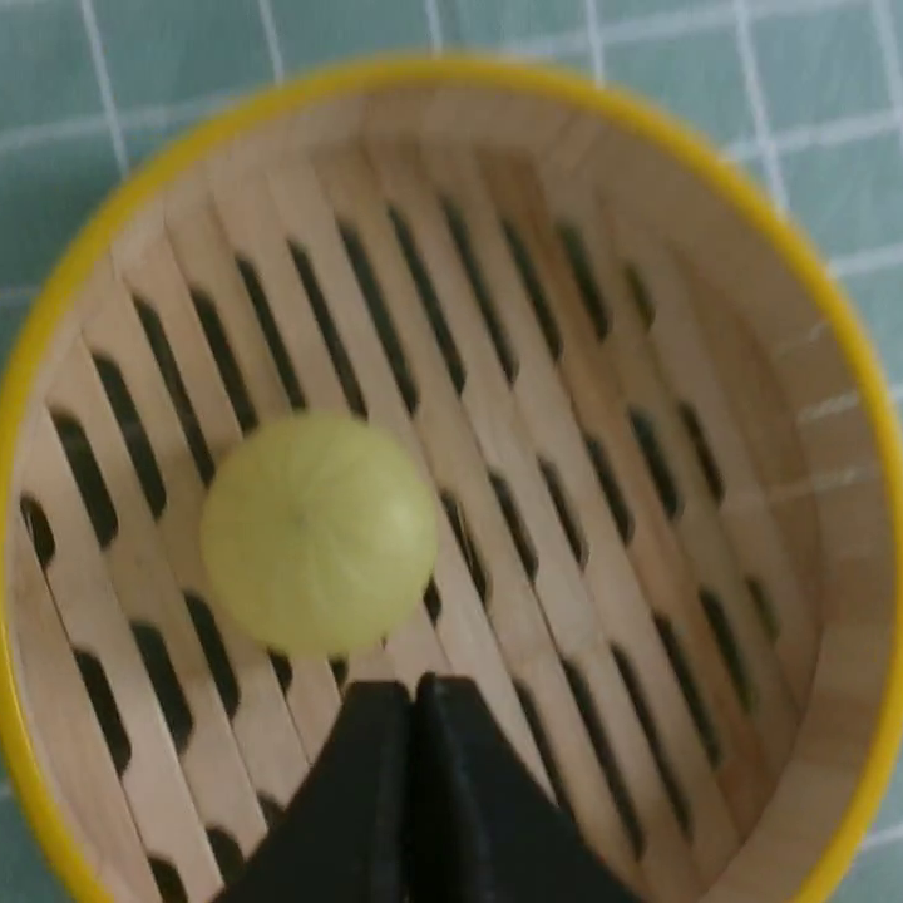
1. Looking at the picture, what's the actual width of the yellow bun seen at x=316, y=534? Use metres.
0.055 m
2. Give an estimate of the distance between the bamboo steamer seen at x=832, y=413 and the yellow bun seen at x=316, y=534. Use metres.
0.138 m
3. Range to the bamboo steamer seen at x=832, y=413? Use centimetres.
28.9 cm
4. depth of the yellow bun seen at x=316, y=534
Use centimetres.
25.0 cm
